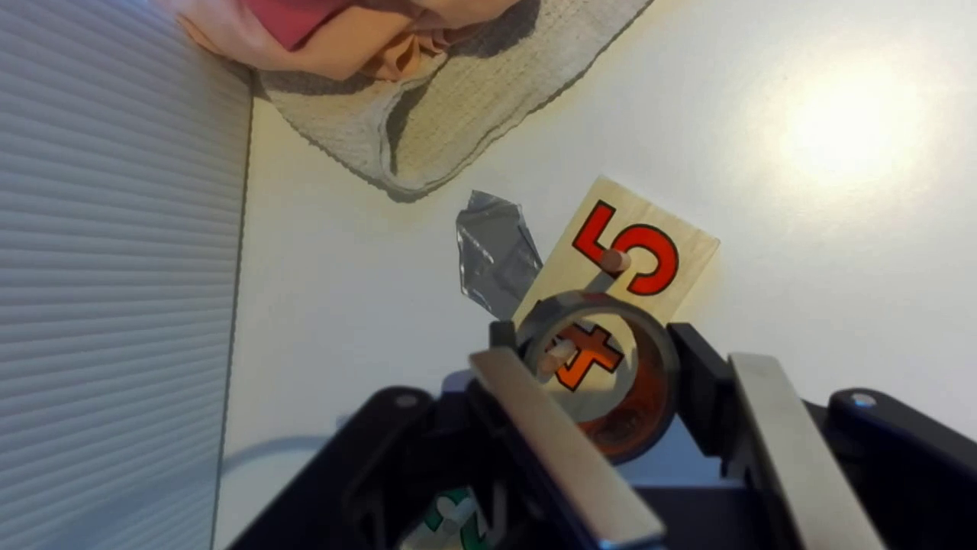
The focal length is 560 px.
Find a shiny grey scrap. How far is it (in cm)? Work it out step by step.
Pixel: (497, 253)
Edges: (466, 296), (520, 207)
Apparent size = sqrt((520 - 466)^2 + (296 - 207)^2) = 104 px
Physical size: about 4.6 cm
Distance = focal length * physical size / apparent size = 560 * 4.6 / 104 = 24.8 cm
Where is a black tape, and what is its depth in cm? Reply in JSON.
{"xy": [652, 381], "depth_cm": 16.4}
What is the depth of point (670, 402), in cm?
15.6
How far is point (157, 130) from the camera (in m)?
0.237
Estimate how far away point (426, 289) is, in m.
0.259
